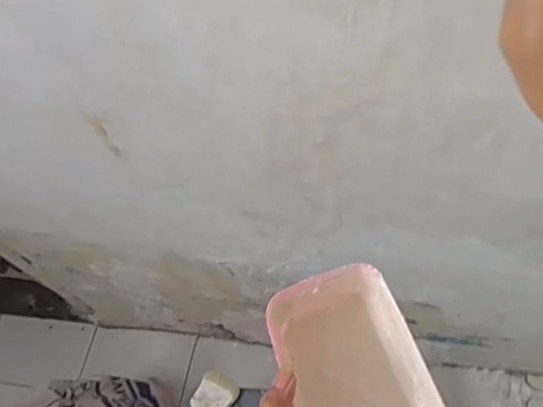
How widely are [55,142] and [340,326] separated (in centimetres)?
47.3

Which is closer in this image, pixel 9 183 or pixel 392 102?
pixel 392 102

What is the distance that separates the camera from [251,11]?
0.51 m

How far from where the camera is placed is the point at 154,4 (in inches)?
20.59

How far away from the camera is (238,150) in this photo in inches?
27.50

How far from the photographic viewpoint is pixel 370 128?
0.61 meters

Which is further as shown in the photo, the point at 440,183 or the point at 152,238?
the point at 152,238

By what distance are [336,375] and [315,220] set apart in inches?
14.00

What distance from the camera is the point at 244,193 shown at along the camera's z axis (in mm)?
795

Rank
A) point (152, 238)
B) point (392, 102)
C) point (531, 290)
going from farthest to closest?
1. point (152, 238)
2. point (531, 290)
3. point (392, 102)

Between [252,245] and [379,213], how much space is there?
26.4 cm

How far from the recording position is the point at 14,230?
111.4 centimetres

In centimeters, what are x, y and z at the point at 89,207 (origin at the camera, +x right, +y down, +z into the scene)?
(-29.7, 0.7, 96.7)

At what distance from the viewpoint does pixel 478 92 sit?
519 millimetres

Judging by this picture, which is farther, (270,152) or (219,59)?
(270,152)

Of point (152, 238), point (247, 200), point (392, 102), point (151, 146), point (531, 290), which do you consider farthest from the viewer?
point (152, 238)

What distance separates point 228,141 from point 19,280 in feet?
4.33

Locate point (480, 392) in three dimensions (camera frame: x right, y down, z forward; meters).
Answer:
(0.559, 0.500, 1.405)

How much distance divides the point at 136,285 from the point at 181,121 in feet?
2.27

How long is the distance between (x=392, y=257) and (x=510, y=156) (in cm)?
34.2

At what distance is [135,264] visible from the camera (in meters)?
1.19

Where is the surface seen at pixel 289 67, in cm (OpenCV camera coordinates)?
(2.1, -13.7, 55.7)

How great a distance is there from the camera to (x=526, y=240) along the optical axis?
2.463 feet
